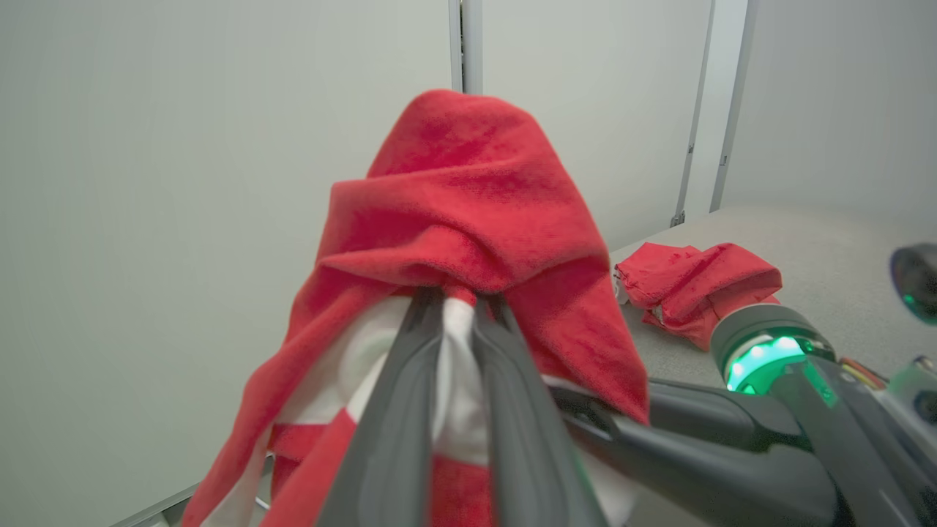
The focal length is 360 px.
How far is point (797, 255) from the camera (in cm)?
66.8
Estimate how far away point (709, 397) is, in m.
0.104
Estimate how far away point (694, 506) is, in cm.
8.3
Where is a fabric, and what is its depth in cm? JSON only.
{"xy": [463, 218], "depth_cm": 8.7}
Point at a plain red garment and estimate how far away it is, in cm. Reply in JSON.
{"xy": [688, 284], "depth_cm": 44.0}
